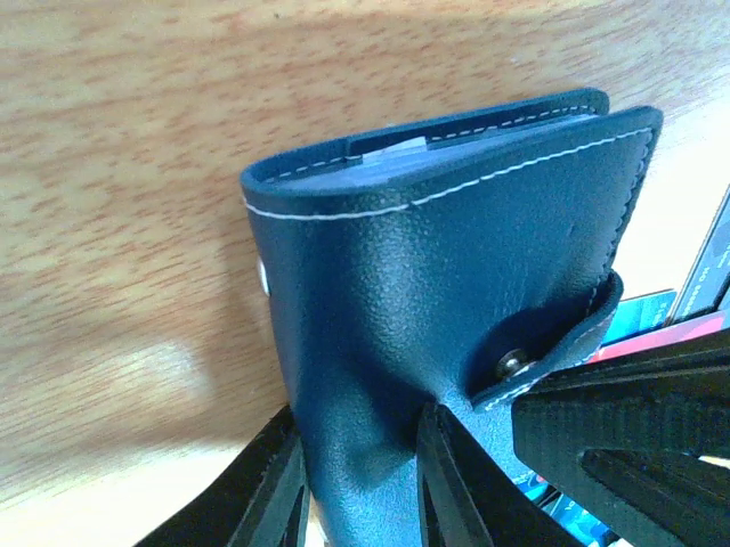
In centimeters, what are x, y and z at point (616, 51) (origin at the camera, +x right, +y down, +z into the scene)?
(5.1, -4.4, 8.8)

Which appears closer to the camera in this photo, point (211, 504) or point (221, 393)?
point (211, 504)

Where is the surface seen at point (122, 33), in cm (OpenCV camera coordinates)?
(-2.8, -2.8, 5.2)

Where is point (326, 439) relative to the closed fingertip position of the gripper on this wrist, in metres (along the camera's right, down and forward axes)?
(-0.007, -0.004, -0.016)

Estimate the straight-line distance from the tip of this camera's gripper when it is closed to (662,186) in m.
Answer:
0.100

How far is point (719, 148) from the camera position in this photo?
0.122 metres

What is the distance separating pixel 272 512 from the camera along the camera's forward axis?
0.215 feet

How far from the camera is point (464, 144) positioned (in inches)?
2.95

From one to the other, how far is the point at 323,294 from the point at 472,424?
0.185 ft

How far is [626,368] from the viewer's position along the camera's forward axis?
0.282 ft

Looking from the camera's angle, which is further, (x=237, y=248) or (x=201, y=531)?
(x=237, y=248)

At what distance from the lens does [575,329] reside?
3.90 inches

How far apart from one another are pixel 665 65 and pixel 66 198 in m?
0.118

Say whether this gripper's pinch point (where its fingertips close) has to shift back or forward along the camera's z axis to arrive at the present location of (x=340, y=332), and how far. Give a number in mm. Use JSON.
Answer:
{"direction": "back", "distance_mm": 28}

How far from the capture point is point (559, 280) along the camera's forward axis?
0.089 metres

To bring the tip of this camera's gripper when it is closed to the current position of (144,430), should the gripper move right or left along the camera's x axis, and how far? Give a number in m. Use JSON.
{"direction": "left", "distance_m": 0.040}

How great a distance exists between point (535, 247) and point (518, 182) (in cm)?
1.6

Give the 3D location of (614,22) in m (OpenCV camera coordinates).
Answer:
(0.048, -0.048, 0.085)

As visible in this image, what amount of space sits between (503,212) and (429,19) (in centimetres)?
3.2

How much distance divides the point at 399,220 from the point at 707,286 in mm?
158

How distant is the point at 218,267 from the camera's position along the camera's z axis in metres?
0.072

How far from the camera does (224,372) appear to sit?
8.2 cm

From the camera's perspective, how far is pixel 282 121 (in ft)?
0.215
